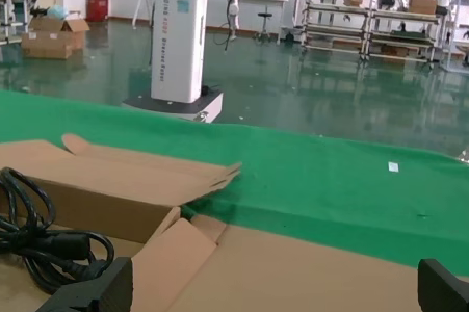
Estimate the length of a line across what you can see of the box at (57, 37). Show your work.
Actual size ≈ 72.0 cm
Edge pixels: (23, 36), (84, 39)
Size in the image = sqrt((84 - 23)^2 + (39 - 36)^2) = 61 px
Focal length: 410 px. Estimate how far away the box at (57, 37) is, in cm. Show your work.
Depth = focal length * actual size / size in the image = 410 * 72.0 / 61 = 483.9 cm
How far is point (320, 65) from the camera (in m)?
5.36
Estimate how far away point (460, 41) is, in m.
5.82
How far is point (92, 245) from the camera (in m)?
0.43
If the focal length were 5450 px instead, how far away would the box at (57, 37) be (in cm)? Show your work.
Depth = focal length * actual size / size in the image = 5450 * 72.0 / 61 = 6432.8 cm
